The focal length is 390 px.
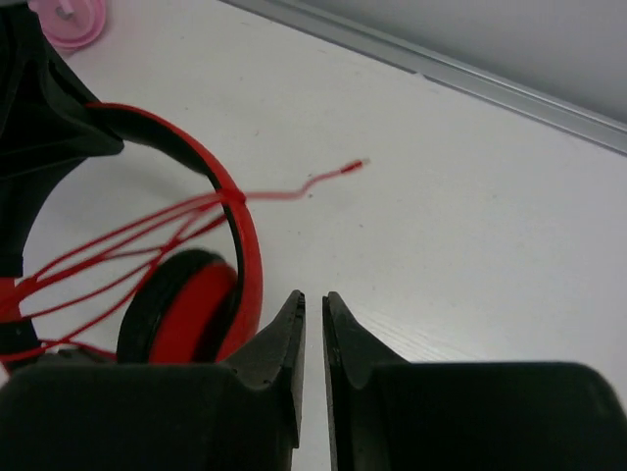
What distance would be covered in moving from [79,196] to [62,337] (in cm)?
16.7

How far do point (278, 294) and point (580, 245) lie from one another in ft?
1.15

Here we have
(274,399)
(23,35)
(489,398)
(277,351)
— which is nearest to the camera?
(489,398)

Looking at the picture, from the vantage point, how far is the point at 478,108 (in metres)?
0.47

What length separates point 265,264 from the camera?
0.44 meters

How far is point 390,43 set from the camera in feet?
1.71

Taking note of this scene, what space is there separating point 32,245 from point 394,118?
46.5cm

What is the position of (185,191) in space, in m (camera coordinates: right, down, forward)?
(-0.155, -0.059, 0.463)

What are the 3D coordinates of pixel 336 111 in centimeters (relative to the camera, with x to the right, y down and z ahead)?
(2.8, -16.2, 48.1)

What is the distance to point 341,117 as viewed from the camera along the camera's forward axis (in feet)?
1.57

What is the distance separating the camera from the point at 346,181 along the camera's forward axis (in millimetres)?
460

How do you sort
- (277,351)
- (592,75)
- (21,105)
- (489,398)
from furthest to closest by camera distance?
(592,75)
(21,105)
(277,351)
(489,398)

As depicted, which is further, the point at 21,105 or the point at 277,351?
the point at 21,105

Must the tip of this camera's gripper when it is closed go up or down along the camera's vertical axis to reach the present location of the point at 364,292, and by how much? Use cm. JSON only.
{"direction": "down", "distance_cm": 3.5}

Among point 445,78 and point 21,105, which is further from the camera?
point 445,78

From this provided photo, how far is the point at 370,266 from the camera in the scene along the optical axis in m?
0.44

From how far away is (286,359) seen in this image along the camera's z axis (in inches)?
3.33

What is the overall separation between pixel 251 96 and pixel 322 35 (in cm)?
13.9

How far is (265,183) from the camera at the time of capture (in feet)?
1.52

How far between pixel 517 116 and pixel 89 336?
573 mm

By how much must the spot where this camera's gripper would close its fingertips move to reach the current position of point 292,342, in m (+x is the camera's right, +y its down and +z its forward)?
(-0.003, 0.002, -0.053)

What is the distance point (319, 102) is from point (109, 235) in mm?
303

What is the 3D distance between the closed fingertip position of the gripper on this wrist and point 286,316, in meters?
0.04

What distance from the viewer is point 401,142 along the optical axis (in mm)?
468

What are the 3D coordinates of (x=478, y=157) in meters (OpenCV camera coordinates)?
(0.200, -0.101, 0.460)

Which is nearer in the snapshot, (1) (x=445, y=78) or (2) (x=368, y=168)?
(2) (x=368, y=168)

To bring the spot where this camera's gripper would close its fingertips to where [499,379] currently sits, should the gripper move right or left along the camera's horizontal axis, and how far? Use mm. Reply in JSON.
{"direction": "right", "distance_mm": 18}
